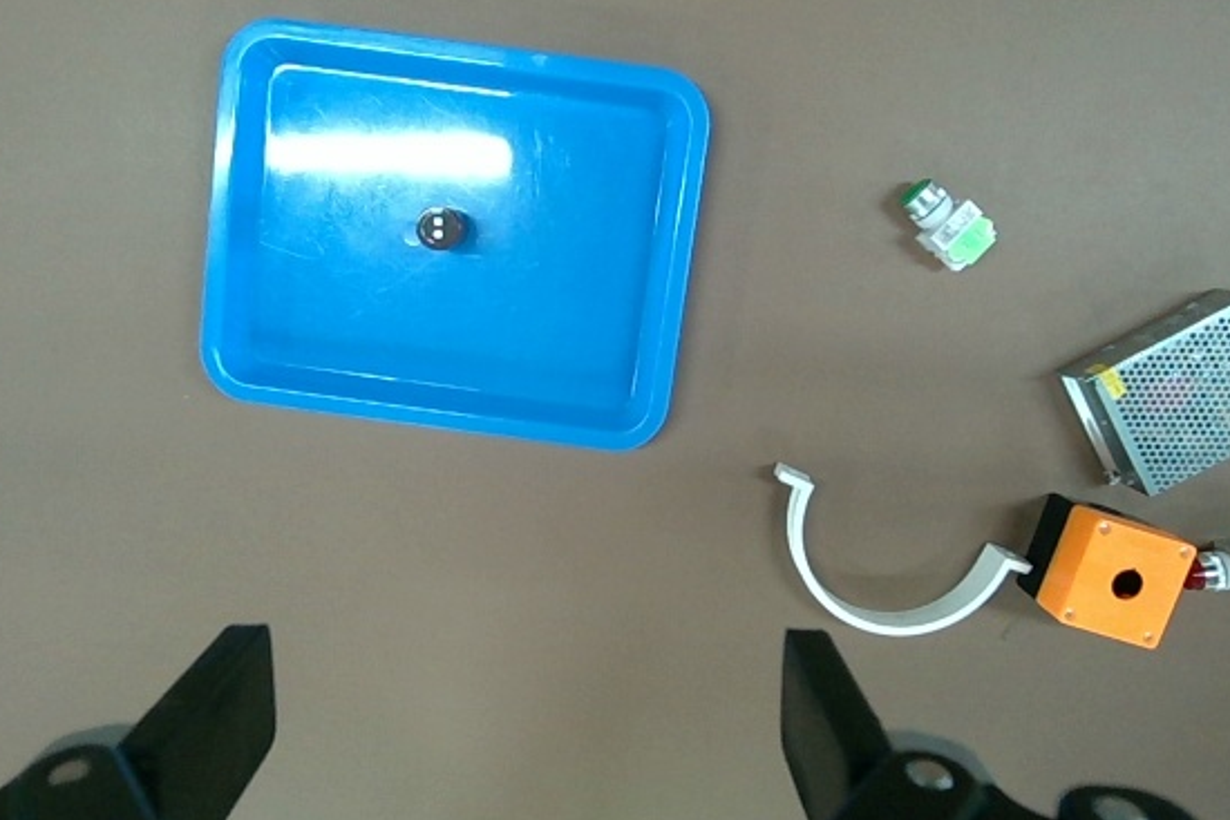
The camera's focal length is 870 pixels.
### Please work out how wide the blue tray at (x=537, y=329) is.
approx. 33.1 centimetres

